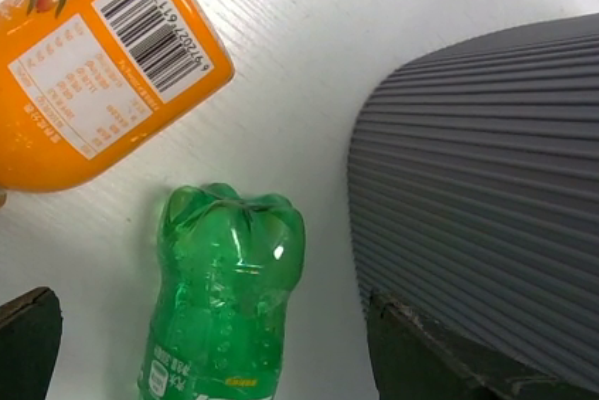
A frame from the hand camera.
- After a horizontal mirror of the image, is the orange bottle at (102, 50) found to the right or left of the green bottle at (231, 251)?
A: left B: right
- B
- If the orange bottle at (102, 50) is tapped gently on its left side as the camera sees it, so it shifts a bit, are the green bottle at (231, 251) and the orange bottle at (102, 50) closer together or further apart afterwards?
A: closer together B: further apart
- A
